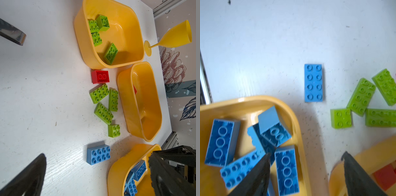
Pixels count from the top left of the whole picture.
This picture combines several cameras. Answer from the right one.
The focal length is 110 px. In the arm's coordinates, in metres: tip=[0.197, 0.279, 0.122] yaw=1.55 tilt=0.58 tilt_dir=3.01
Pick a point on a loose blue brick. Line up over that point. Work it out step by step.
Loose blue brick: pixel (313, 82)
Spot straight below the gripper: (304, 142)
Gap right in the image ≈ 0.018 m
Gap up in the image ≈ 0.082 m
Image right, in the arm's axes = (cos(yaw), sin(yaw)) = (cos(1.55), sin(1.55)) = (0.021, 1.000)
Image up, in the arm's axes = (-sin(yaw), cos(yaw)) = (-1.000, 0.021)
Move = gap right × image right + gap up × image up = 0.018 × (0.021, 1.000) + 0.082 × (-1.000, 0.021) = (-0.082, 0.020) m
New position = tip + move = (0.197, 0.279) + (-0.082, 0.020) = (0.115, 0.299) m
Length of the move = √((-0.082)² + 0.020²) = 0.084 m
Already lined up (within 0.02 m)? 0.084 ≥ 0.02, so no
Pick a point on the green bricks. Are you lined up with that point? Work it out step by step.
Green bricks: pixel (361, 96)
Spot straight below the gripper: (304, 142)
Gap right in the image ≈ 0.112 m
Gap up in the image ≈ 0.060 m
Image right, in the arm's axes = (cos(yaw), sin(yaw)) = (cos(1.55), sin(1.55)) = (0.021, 1.000)
Image up, in the arm's axes = (-sin(yaw), cos(yaw)) = (-1.000, 0.021)
Move = gap right × image right + gap up × image up = 0.112 × (0.021, 1.000) + 0.060 × (-1.000, 0.021) = (-0.058, 0.113) m
New position = tip + move = (0.197, 0.279) + (-0.058, 0.113) = (0.139, 0.392) m
Length of the move = √((-0.058)² + 0.113²) = 0.127 m
Lined up (within 0.02 m)? 0.127 ≥ 0.02, so no
